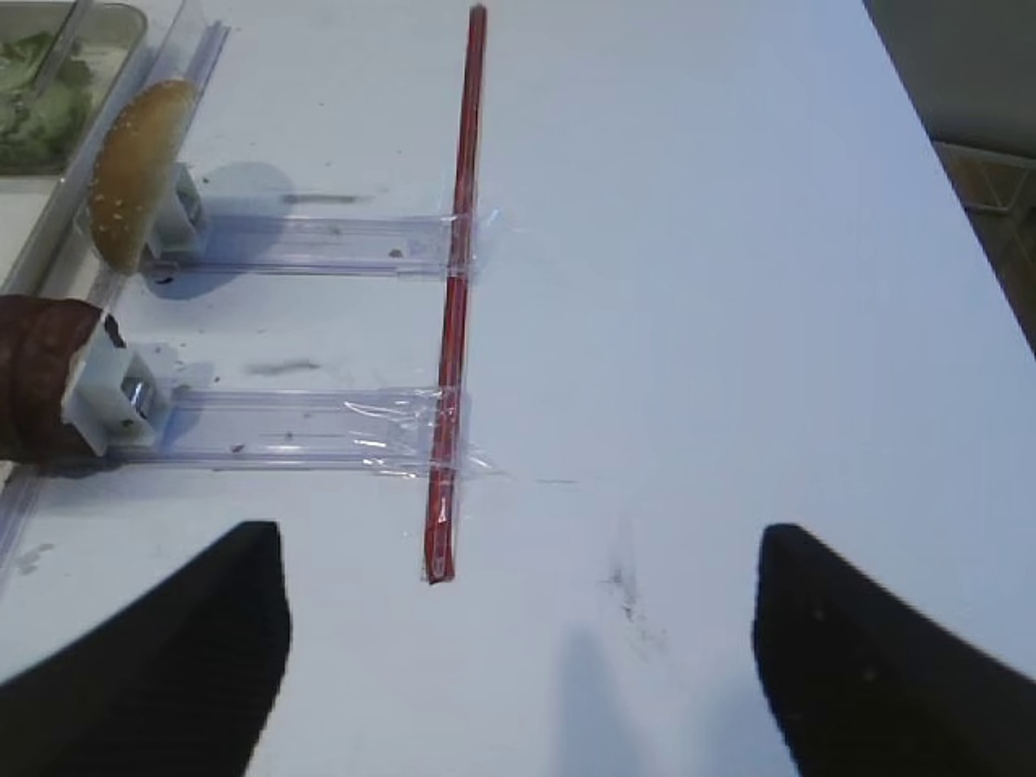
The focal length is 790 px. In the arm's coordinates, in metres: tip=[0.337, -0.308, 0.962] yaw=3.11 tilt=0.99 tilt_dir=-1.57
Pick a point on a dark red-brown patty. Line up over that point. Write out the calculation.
Dark red-brown patty: pixel (41, 389)
Going straight down, the gripper lands at: (543, 768)
Gap right in the picture ≈ -0.176 m
Gap up in the picture ≈ 0.115 m
Picture right, in the arm's axes = (cos(yaw), sin(yaw)) = (cos(3.11), sin(3.11)) = (-1.000, 0.032)
Picture up, in the arm's axes = (-sin(yaw), cos(yaw)) = (-0.032, -1.000)
Move = gap right × picture right + gap up × picture up = -0.176 × (-1.000, 0.032) + 0.115 × (-0.032, -1.000) = (0.172, -0.121) m
New position = tip + move = (0.337, -0.308) + (0.172, -0.121) = (0.509, -0.429) m
Length of the move = √(0.172² + (-0.121)²) = 0.210 m
Lined up to begin with (within 0.02 m)? 0.210 ≥ 0.02, so no
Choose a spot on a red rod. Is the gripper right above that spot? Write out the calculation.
Red rod: pixel (462, 274)
Going straight down, the gripper lands at: (543, 768)
Gap right in the picture ≈ -0.037 m
Gap up in the picture ≈ 0.221 m
Picture right, in the arm's axes = (cos(yaw), sin(yaw)) = (cos(3.11), sin(3.11)) = (-1.000, 0.032)
Picture up, in the arm's axes = (-sin(yaw), cos(yaw)) = (-0.032, -1.000)
Move = gap right × picture right + gap up × picture up = -0.037 × (-1.000, 0.032) + 0.221 × (-0.032, -1.000) = (0.030, -0.222) m
New position = tip + move = (0.337, -0.308) + (0.030, -0.222) = (0.367, -0.530) m
Length of the move = √(0.030² + (-0.222)²) = 0.224 m
Lined up (within 0.02 m)? 0.224 ≥ 0.02, so no
